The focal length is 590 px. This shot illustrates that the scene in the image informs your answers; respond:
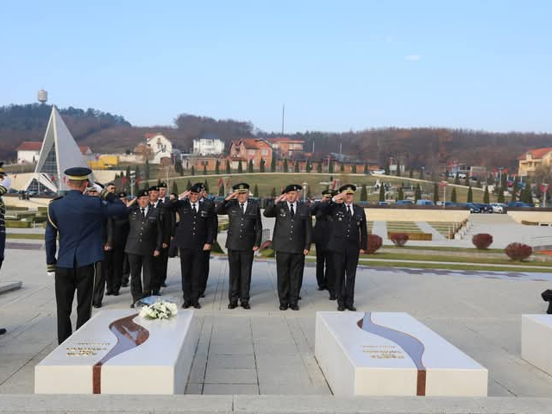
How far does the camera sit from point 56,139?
2546 inches

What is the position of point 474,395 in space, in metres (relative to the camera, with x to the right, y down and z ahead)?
(1.25, 1.18, 3.72)

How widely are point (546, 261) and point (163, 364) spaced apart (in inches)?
784

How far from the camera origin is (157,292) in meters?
8.77

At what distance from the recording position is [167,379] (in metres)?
3.68

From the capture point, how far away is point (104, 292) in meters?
8.76

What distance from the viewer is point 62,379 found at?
3641 millimetres

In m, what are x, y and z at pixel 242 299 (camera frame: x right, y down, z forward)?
(-0.44, 1.23, 7.81)

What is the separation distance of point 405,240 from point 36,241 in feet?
46.3

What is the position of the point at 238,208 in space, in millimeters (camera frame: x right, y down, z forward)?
(-511, 18, 8008)

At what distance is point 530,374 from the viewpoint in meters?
4.97

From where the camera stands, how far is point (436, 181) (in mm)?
74839

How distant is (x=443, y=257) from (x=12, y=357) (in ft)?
51.7

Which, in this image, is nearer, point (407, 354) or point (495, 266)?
point (407, 354)

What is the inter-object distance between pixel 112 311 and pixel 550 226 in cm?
4231

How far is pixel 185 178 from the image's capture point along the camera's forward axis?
3054 inches

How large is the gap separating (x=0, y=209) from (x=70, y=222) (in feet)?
3.78

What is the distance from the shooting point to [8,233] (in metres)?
23.7

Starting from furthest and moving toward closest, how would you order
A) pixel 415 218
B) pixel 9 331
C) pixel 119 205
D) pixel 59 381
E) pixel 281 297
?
pixel 415 218, pixel 281 297, pixel 9 331, pixel 119 205, pixel 59 381

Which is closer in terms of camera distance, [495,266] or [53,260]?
[53,260]

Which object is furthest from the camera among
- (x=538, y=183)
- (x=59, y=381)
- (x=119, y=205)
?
(x=538, y=183)

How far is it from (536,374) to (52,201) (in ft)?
14.4

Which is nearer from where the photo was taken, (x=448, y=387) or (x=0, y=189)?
(x=448, y=387)
